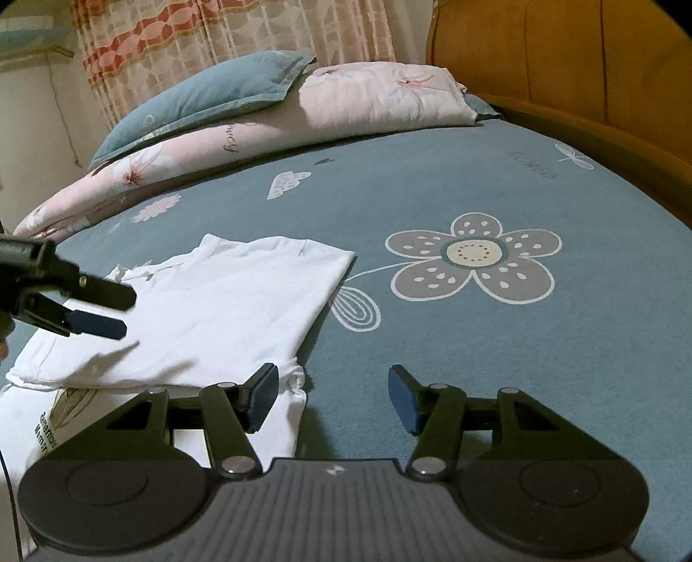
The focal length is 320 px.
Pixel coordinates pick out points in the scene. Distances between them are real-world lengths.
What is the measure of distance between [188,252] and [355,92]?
554mm

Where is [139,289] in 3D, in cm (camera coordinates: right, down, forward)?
(-24.1, -0.9, 34.4)

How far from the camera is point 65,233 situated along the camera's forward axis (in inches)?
34.69

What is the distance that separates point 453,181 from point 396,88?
432mm

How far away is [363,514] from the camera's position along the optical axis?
4.4 centimetres

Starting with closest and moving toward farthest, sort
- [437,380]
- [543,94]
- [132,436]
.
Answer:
1. [132,436]
2. [437,380]
3. [543,94]

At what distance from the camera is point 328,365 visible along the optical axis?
19.8 cm

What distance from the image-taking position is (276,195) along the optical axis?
1.592 feet

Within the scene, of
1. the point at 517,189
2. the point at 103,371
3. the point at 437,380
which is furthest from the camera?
the point at 517,189

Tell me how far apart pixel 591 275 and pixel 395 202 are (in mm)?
240

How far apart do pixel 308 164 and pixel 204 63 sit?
203.5 centimetres

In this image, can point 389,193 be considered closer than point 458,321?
No

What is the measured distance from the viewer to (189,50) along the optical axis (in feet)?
5.42

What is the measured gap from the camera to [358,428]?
0.519ft

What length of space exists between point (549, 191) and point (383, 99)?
0.49 meters

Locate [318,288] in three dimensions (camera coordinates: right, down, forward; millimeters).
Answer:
(-13, -6, 254)

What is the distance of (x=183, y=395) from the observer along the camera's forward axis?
0.19m

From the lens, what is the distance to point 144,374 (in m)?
0.21

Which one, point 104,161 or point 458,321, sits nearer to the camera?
point 458,321

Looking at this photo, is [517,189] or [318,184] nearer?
[517,189]

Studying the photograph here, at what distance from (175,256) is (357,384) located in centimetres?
32.6

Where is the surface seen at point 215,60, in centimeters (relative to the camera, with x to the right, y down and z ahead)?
(-86.5, -169.5, 173.4)

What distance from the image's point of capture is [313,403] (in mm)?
177
